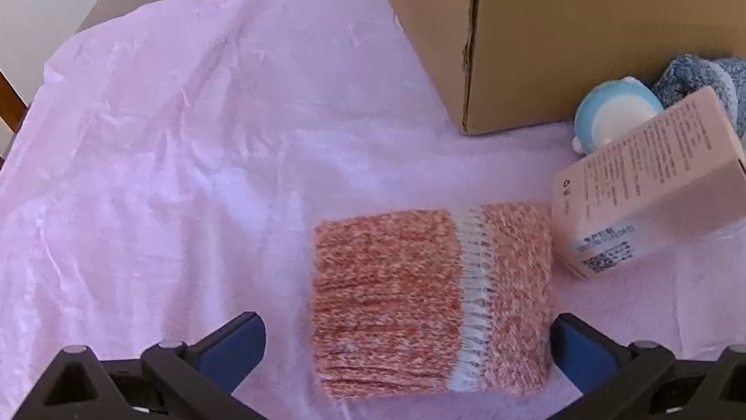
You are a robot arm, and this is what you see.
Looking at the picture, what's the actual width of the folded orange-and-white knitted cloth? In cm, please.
7.6cm
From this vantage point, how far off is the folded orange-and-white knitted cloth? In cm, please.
13.1cm
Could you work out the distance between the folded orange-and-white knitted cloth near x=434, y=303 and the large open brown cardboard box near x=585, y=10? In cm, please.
13.4cm
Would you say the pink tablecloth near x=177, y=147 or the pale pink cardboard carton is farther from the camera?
the pink tablecloth
